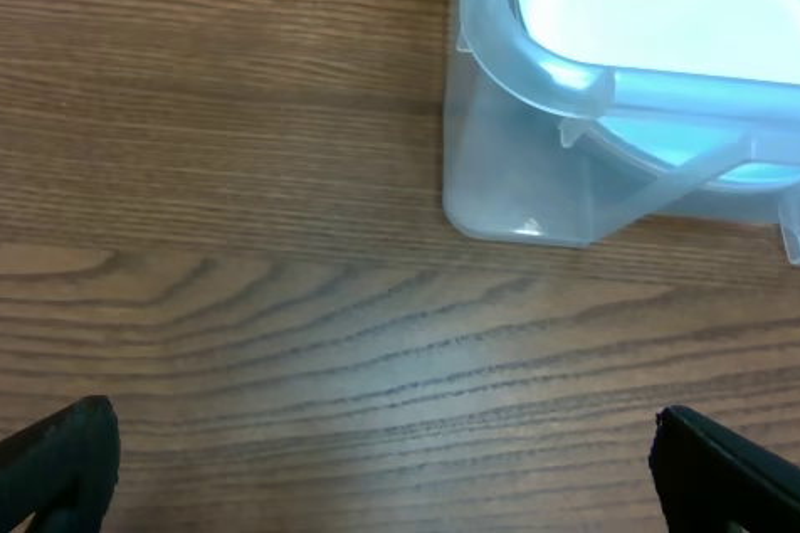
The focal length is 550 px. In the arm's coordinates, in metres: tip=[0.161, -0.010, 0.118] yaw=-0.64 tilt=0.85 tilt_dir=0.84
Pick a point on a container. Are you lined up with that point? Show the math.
Container: at (797, 157)
Going straight down, the gripper lands at: (352, 440)
Offset right in the image ≈ 0.108 m
Offset up in the image ≈ 0.066 m
Image right, in the arm's axes = (cos(yaw), sin(yaw)) = (cos(-0.64), sin(-0.64)) = (0.802, -0.597)
Image up, in the arm's axes = (-sin(yaw), cos(yaw)) = (0.597, 0.802)
Move = offset right * image right + offset up * image up = 0.108 * (0.802, -0.597) + 0.066 * (0.597, 0.802) = (0.126, -0.012) m
New position = tip + move = (0.161, -0.010) + (0.126, -0.012) = (0.287, -0.022) m
Length of the move = sqrt(0.126^2 + (-0.012)^2) = 0.127 m
Lined up (within 0.02 m)? 0.127 >= 0.02, so no
